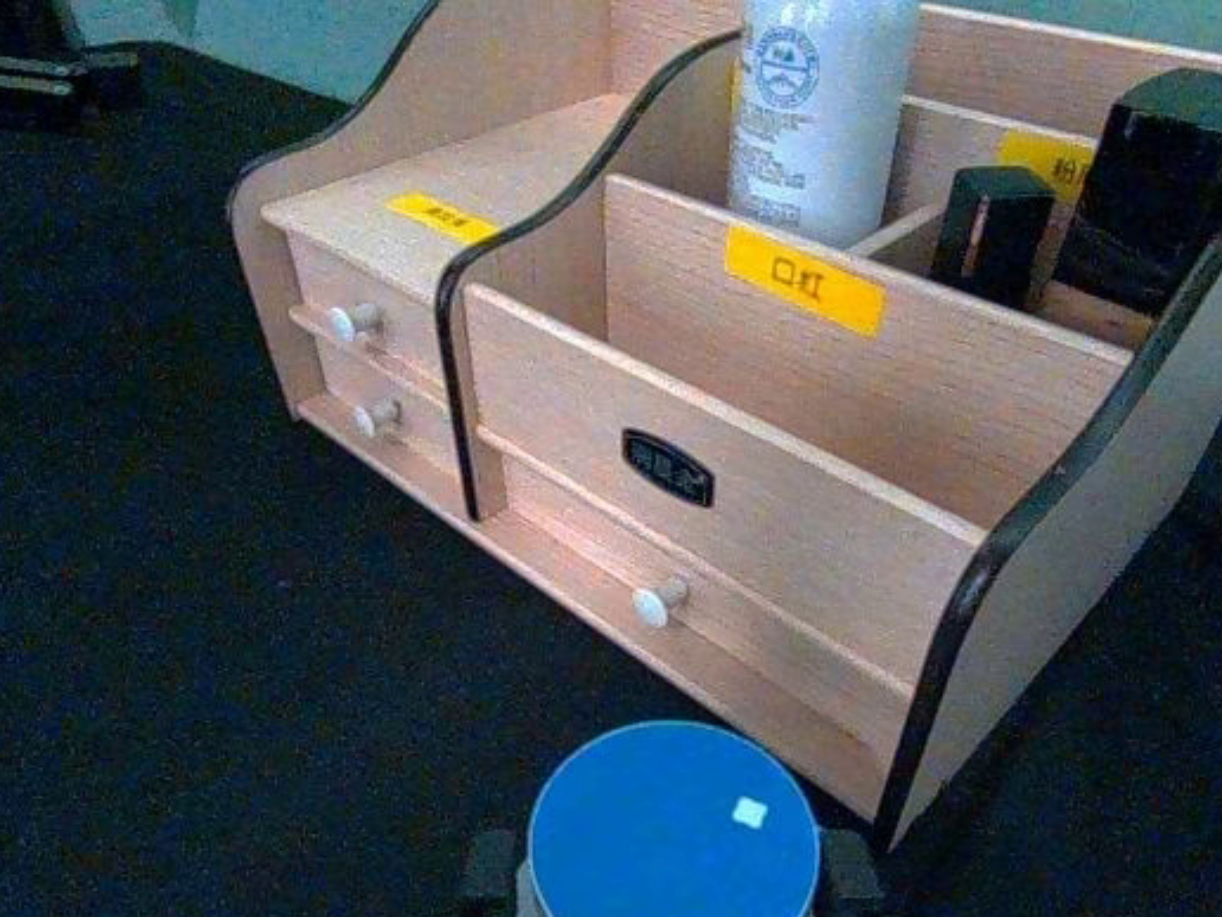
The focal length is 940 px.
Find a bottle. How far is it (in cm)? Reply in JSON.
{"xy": [822, 77], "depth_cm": 23.0}
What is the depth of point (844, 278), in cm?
23.5
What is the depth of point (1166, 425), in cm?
22.5
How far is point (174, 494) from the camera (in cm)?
33.9
